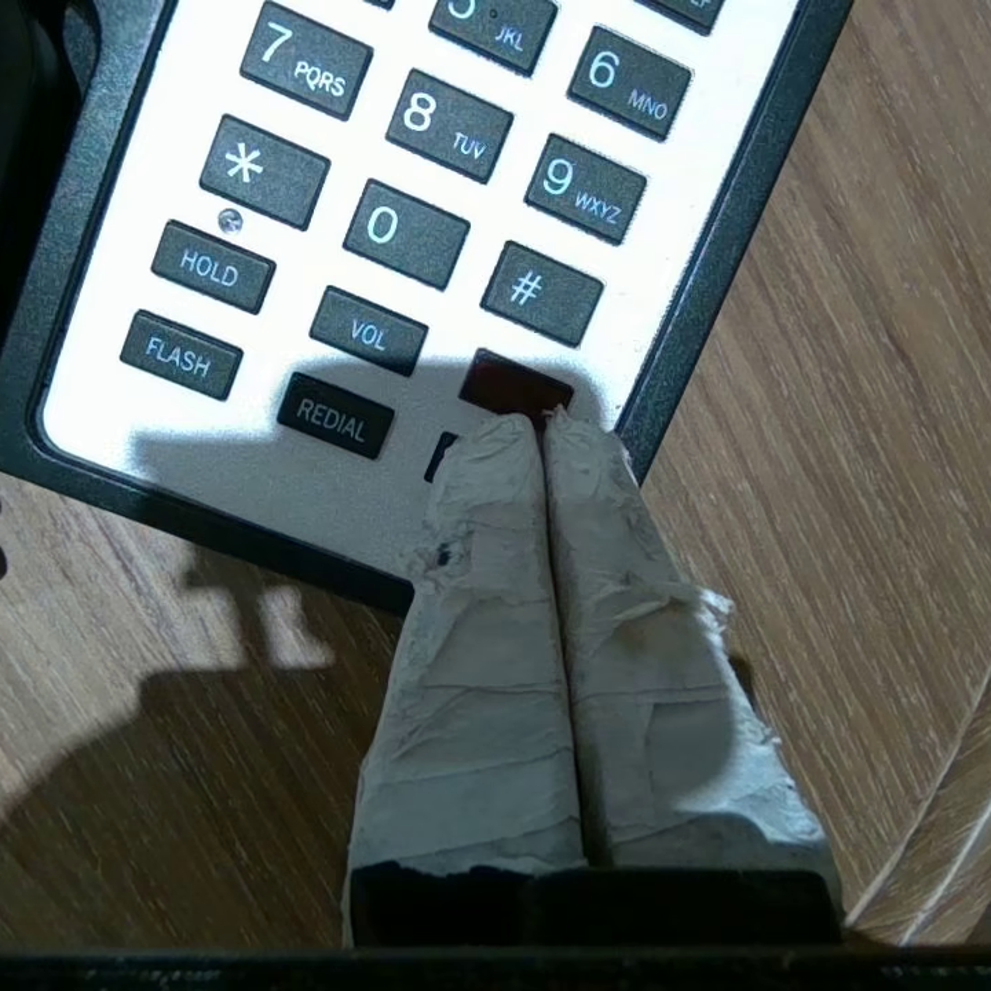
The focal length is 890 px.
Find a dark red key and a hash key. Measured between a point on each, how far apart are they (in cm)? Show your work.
Dark red key: pixel (515, 381), depth ≈ 12.3 cm
Hash key: pixel (542, 292), depth ≈ 12.1 cm
Difference in the image plane ≈ 1.2 cm
Depth difference = 12.3 - 12.1 = 0.2 cm
Straight-line distance = √(difference in the image plane² + depth difference²) = √(1.2² + 0.2²) = 1.2 cm
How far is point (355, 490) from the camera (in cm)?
12.4
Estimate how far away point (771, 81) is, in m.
0.120
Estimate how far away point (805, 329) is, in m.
0.168
